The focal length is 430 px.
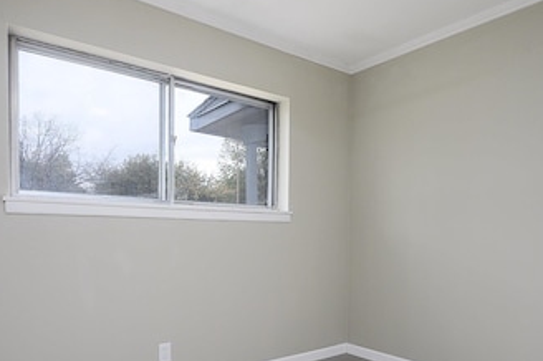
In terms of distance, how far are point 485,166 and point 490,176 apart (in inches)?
3.0

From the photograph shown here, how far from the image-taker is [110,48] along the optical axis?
8.53ft

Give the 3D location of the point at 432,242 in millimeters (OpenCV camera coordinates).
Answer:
(1177, 471, 3085)

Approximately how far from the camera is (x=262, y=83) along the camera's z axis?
3280 mm

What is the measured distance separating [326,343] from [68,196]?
90.7 inches

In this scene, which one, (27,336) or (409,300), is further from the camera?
(409,300)

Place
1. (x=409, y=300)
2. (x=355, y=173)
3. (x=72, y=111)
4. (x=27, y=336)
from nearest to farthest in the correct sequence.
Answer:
(x=27, y=336), (x=72, y=111), (x=409, y=300), (x=355, y=173)

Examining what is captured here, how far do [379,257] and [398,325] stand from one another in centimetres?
56

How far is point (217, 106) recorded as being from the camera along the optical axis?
10.5ft

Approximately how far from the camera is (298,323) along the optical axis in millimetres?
3277

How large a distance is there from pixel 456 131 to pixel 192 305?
2158 millimetres

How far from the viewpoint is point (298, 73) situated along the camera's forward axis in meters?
3.53

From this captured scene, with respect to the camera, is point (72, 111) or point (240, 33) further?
point (240, 33)

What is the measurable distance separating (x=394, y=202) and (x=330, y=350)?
134 centimetres

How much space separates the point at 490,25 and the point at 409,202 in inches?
49.3

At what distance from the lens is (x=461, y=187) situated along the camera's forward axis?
298cm

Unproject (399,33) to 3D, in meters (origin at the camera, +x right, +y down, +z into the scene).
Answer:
(0.92, -1.01, 3.27)

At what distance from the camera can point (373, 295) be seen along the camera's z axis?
3434mm

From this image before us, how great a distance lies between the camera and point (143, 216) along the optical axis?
8.49 ft

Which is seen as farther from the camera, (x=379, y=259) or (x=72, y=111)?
(x=379, y=259)

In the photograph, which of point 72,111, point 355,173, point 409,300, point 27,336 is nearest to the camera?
point 27,336

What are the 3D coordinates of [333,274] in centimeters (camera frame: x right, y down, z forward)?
(53, 82, 356)

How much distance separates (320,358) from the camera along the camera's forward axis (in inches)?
132
